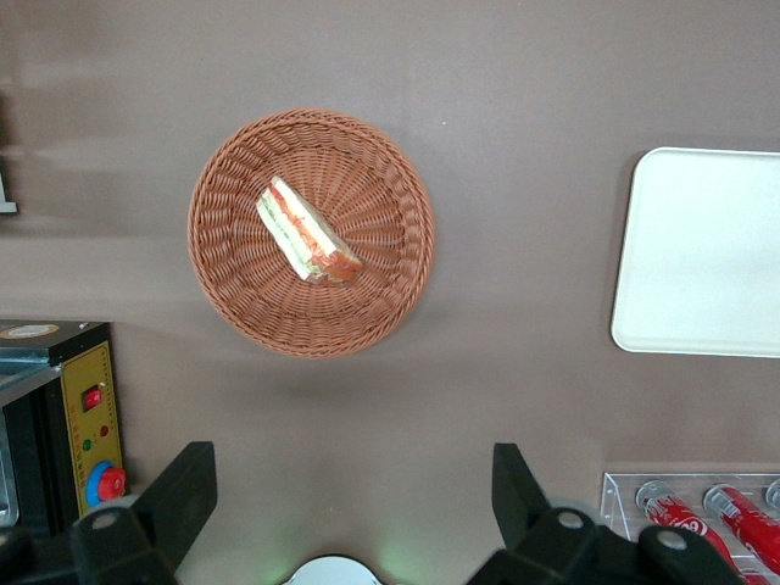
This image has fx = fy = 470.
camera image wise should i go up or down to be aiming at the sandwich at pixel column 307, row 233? up
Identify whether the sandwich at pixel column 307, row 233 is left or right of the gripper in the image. left
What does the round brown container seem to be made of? Woven wicker or a similar material
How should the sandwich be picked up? Gently, without squashing it
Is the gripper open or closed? The gripper is open.
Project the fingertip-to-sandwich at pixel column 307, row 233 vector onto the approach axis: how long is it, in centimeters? 36.0 cm
